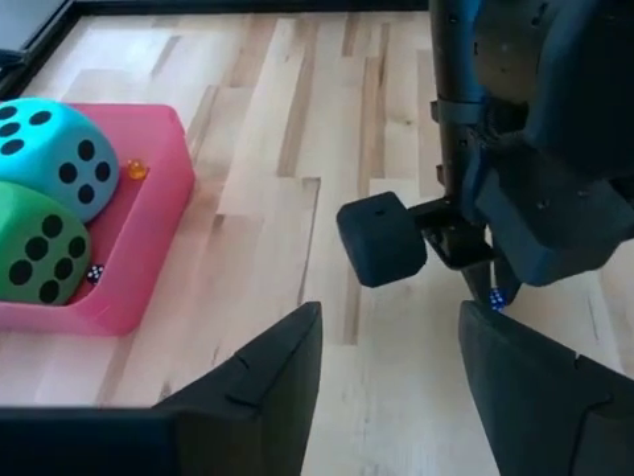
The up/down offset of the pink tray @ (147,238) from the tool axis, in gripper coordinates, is 0.050 m down.
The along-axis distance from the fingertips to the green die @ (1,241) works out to 0.154 m.
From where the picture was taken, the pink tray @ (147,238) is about 0.316 m away.
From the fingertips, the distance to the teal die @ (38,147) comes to 0.327 m.
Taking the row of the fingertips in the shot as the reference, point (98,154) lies above it.
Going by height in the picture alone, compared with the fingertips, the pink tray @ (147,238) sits higher.
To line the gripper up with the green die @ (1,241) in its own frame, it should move 0.234 m to the left and 0.035 m down.
